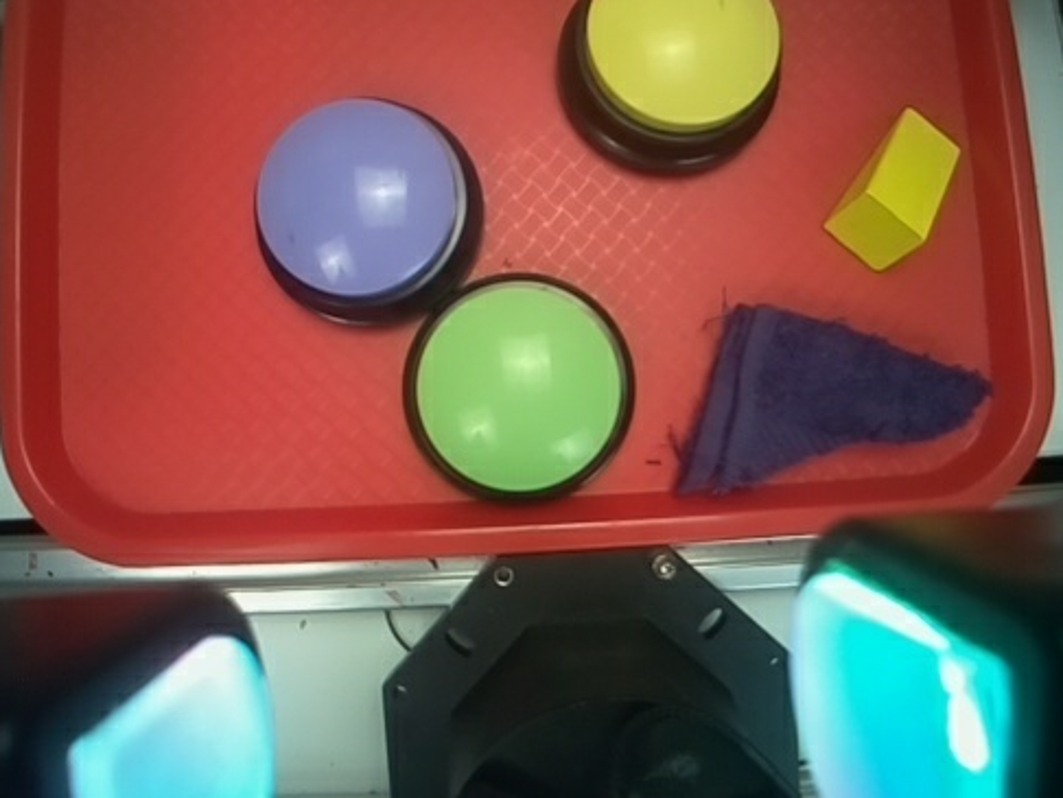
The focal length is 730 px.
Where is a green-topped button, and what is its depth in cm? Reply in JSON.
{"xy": [519, 385], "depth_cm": 24.6}
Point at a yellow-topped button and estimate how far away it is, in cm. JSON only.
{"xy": [676, 51], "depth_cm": 25.1}
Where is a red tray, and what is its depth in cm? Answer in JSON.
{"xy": [138, 405], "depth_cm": 27.7}
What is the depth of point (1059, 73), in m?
0.306
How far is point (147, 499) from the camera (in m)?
0.275
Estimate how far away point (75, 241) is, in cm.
27.9
